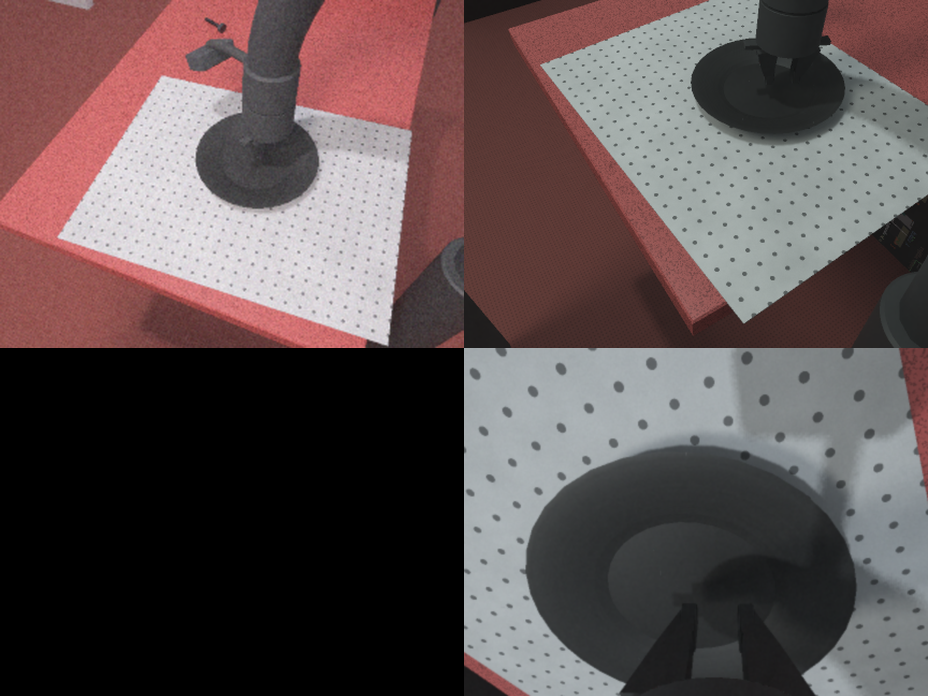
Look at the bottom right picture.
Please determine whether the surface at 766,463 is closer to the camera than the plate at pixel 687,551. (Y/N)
Y
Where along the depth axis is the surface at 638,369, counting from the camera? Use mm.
95 mm
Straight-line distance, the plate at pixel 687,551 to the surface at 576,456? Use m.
0.076 m
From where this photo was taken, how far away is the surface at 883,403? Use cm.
8.9 cm
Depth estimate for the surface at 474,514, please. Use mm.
143 mm
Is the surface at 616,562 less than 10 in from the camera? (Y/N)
Y
